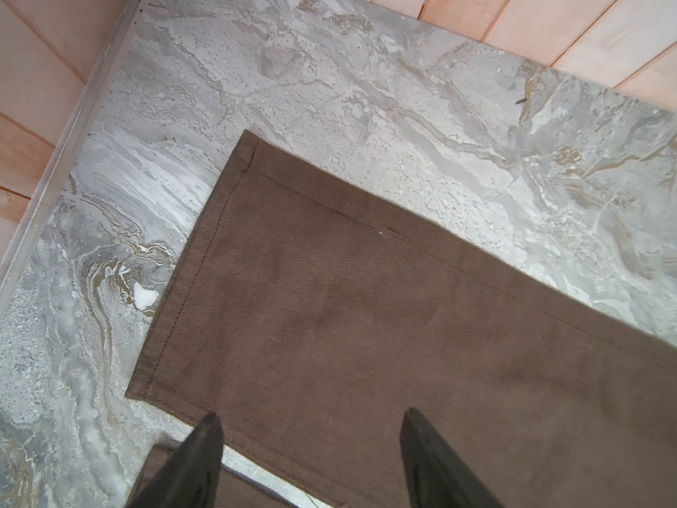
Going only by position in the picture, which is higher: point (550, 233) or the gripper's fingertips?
point (550, 233)
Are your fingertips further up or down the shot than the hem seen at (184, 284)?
down
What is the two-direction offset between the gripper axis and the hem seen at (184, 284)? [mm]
101 left; 31 down
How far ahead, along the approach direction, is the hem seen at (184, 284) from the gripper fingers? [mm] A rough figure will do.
143
